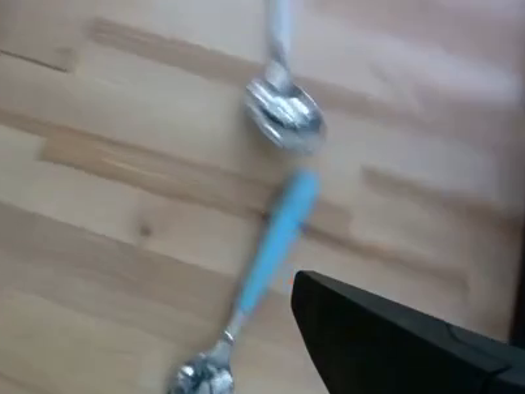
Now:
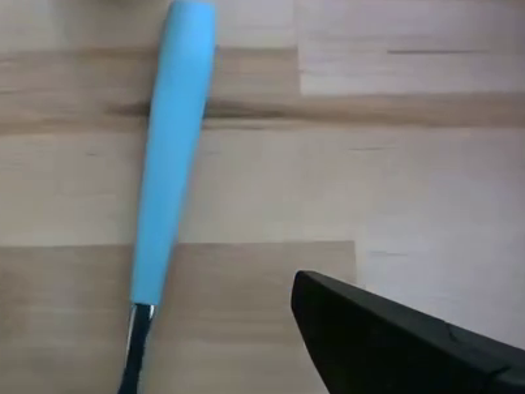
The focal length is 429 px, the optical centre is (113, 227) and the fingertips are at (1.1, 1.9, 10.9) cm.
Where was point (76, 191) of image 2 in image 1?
[220, 243]
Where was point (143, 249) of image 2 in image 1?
[251, 285]
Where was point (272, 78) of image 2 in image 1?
[335, 221]
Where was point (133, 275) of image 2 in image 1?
[242, 296]
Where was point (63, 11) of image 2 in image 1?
[238, 152]
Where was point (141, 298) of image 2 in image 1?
[244, 309]
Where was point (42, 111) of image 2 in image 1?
[213, 198]
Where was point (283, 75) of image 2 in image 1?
[341, 220]
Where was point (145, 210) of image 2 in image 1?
[256, 266]
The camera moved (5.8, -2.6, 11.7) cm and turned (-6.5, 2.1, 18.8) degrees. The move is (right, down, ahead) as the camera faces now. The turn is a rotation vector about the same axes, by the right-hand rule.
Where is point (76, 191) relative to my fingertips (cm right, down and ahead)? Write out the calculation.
Same point in image 1: (220, 243)
Lens distortion: small
Without the rotation = (220, 243) rotated by (6.5, -2.1, -18.8) degrees = (196, 162)
Shift in x = 196 - 76 = 120 px
Pixels from centre = 196 - 113 = 83 px
Depth = (focal length × move right - pixels from centre × move ahead) / shift = (429 × 5.8 - 83 × 11.7) / 120 = (2488.2 - 971.1) / 120 = 1517.1 / 120 = 12.6 cm
Right of the camera = (x - centre x) × depth / focal length = (76 - 113) × 12.6 / 429 = -1.1 cm
Down from the camera = (y - centre y) × depth / focal length = (191 - 227) × 12.6 / 429 = -1.1 cm
Offset = (right, down, depth) - fingertips = (-1.1, -1.1, 12.6) - (1.1, 1.9, 10.9) = (-2.2, -3.0, 1.7) cm
Between the fingers? no
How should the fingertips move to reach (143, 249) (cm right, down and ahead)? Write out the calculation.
Same point in image 1: (251, 285)
Lens distortion: small
Without the rotation = (251, 285) rotated by (6.5, -2.1, -18.8) degrees = (237, 192)
Shift in x = 237 - 143 = 94 px
Pixels from centre = 237 - 113 = 124 px
Depth = (focal length × move right - pixels from centre × move ahead) / shift = (429 × 5.8 - 124 × 11.7) / 94 = (2488.2 - 1450.8) / 94 = 1037.4 / 94 = 11.0 cm
Right of the camera = (x - centre x) × depth / focal length = (143 - 113) × 11.0 / 429 = 0.8 cm
Down from the camera = (y - centre y) × depth / focal length = (249 - 227) × 11.0 / 429 = 0.6 cm
Offset = (right, down, depth) - fingertips = (0.8, 0.6, 11.0) - (1.1, 1.9, 10.9) = (-0.3, -1.3, 0.1) cm
Between the fingers? maybe
